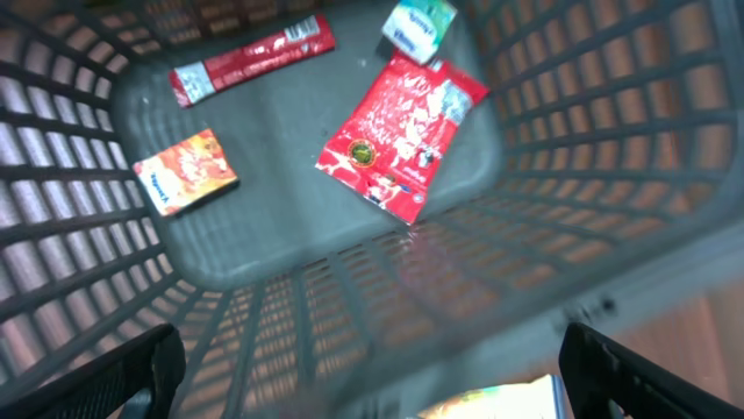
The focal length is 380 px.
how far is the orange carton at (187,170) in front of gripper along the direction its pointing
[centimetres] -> Something like 24.2 centimetres.
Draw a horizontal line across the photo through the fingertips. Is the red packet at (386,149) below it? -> No.
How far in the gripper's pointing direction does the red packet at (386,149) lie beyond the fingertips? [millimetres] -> Around 287 millimetres to go.
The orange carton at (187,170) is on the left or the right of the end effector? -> Looks like left.
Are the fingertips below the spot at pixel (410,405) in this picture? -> No.
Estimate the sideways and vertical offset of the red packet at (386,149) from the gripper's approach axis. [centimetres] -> It's 1.4 centimetres right and 3.7 centimetres down in the gripper's frame.
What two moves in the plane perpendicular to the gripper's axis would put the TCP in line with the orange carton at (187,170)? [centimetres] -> You'd move 16.3 centimetres left and 4.2 centimetres down.
